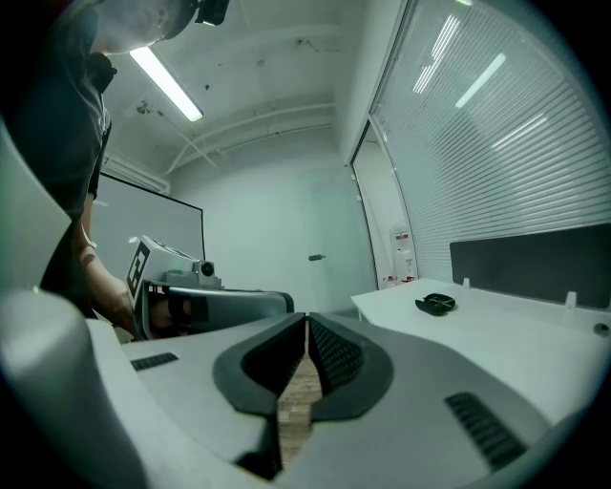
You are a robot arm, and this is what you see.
How do point [411, 248] and point [247, 249] compare, which is closer to the camera?
[A] point [247, 249]
[B] point [411, 248]

[B]

Say which is nearer to the lens: point [358, 148] or point [330, 144].
[A] point [358, 148]
[B] point [330, 144]

[A]

Compute the depth of point [210, 251] in camera coordinates.
[A] 213 centimetres
[B] 152 centimetres
[C] 77 centimetres
[D] 108 centimetres

[A]

Tell me how far into the scene point [384, 251] sits, measured from the camera.
[A] 124 centimetres
[B] 203 centimetres

[B]

Where along the depth axis is point [250, 137], counting from the camera?
[A] 111 centimetres
[B] 58 centimetres
[C] 213 centimetres

[C]

What's the length of the vector from point [411, 248] to point [247, 249]?
[A] 312 centimetres
[B] 85 centimetres
[C] 131 centimetres
[D] 203 centimetres

[D]

Could you tell me how far apart point [210, 251] and point [330, 144] really are?
[A] 579 centimetres
[B] 270 centimetres

[B]

